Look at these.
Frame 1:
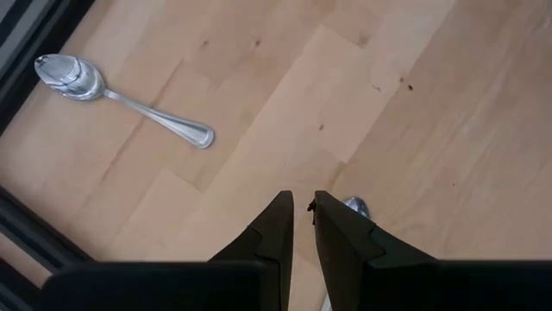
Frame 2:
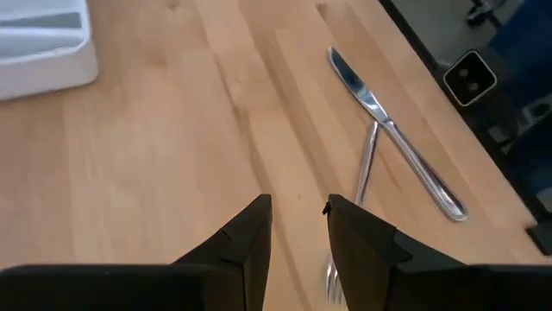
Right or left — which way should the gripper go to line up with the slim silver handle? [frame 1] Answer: Left
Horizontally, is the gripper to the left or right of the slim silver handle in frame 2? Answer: Left
